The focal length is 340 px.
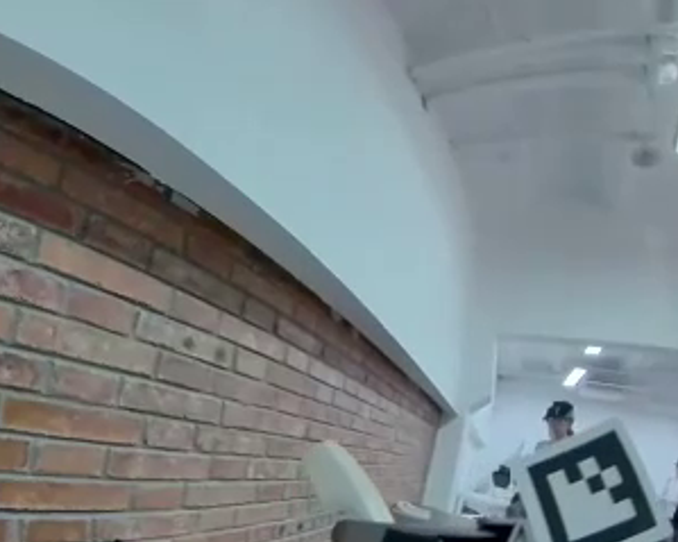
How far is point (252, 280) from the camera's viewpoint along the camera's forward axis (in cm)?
77.1

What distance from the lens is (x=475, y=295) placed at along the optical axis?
3.328 meters

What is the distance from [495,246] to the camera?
11.644 ft

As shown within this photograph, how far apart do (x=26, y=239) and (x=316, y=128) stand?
25.45 inches

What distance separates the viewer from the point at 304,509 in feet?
2.954

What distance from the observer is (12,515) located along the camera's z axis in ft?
0.745

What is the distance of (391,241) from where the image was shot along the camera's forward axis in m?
1.202

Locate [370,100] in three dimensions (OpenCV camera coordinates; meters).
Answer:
(0.127, -0.564, 1.220)

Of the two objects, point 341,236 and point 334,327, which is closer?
point 341,236

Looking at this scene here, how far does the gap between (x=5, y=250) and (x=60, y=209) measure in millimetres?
104

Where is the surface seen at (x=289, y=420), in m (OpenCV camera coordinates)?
(-0.115, 0.389, 0.848)

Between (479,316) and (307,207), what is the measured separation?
2865 millimetres

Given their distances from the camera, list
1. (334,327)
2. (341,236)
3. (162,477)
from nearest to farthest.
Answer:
(162,477) < (341,236) < (334,327)

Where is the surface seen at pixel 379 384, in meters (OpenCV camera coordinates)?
(0.192, 0.471, 1.478)

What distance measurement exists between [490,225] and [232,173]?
350.8cm

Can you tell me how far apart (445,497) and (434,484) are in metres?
0.145

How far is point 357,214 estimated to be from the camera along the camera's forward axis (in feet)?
3.151

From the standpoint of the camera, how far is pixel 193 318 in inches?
23.59

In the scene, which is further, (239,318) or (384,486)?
(384,486)

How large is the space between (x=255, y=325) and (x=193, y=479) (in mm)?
369

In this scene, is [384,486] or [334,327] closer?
[334,327]

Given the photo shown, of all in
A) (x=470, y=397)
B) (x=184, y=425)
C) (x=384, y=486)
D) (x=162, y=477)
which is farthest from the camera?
(x=470, y=397)

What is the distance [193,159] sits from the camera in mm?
485
